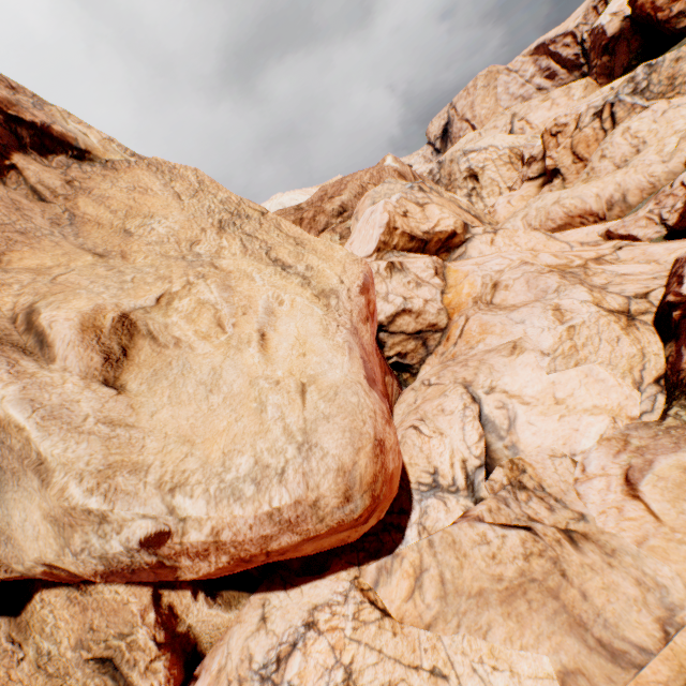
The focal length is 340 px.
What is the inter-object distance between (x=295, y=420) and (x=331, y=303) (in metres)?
3.78

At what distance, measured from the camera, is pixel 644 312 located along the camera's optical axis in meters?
9.88

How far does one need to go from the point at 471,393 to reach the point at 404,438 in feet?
7.62

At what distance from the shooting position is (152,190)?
443 inches

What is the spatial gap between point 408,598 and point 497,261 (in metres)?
11.6

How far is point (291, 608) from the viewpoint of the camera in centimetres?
677

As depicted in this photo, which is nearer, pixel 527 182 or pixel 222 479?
pixel 222 479

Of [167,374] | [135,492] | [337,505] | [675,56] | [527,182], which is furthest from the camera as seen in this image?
[527,182]

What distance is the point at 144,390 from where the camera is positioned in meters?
5.47

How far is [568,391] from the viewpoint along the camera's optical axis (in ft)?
30.0

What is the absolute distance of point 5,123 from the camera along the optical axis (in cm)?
1048

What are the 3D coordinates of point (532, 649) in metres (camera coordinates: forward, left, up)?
(6.40, -3.53, -5.71)

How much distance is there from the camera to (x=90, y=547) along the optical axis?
399cm

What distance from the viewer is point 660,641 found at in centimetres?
591

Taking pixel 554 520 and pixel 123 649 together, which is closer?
pixel 123 649

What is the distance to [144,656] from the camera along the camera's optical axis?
652cm

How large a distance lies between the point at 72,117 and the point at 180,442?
1565 cm

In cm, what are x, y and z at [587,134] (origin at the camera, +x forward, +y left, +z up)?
(3003, -2144, 1825)

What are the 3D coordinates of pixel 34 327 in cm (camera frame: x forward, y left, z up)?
(533, 479, 24)

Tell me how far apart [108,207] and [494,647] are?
14546 millimetres

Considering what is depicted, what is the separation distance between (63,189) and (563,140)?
131ft

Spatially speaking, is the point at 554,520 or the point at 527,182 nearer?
the point at 554,520

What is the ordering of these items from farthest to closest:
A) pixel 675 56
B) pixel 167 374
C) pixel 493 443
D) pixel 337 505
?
1. pixel 675 56
2. pixel 493 443
3. pixel 167 374
4. pixel 337 505
